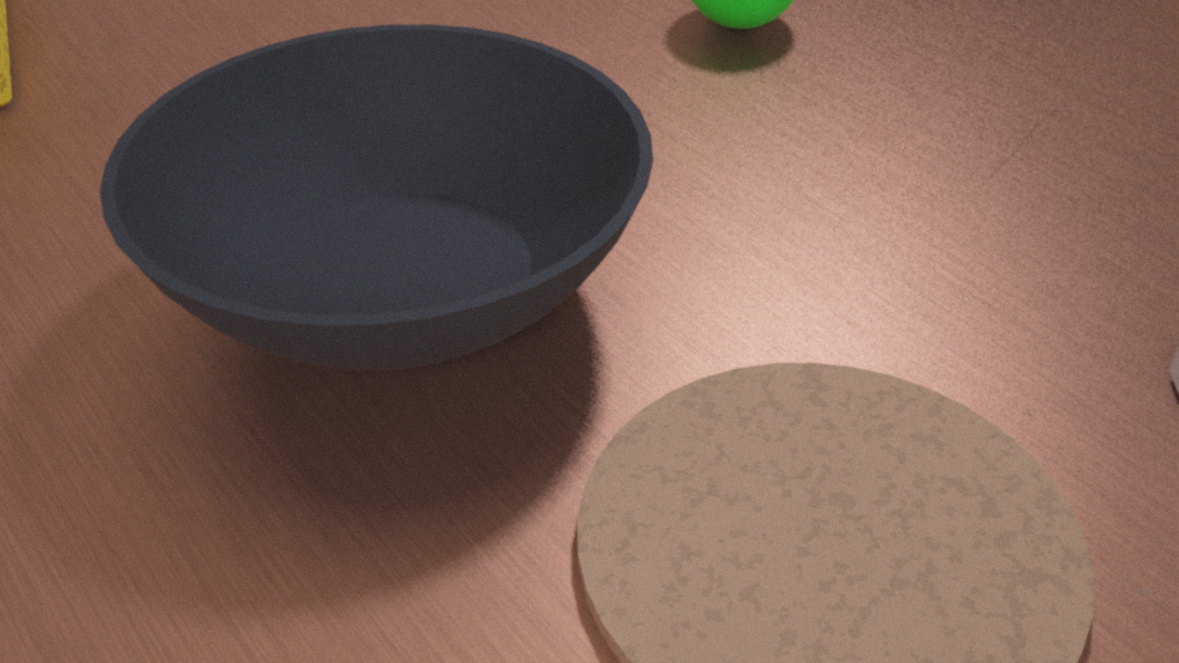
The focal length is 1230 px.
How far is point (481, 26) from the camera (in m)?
0.410
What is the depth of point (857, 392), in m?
0.270
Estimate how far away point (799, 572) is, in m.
0.233
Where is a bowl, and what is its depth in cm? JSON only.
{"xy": [379, 191], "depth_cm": 32.7}
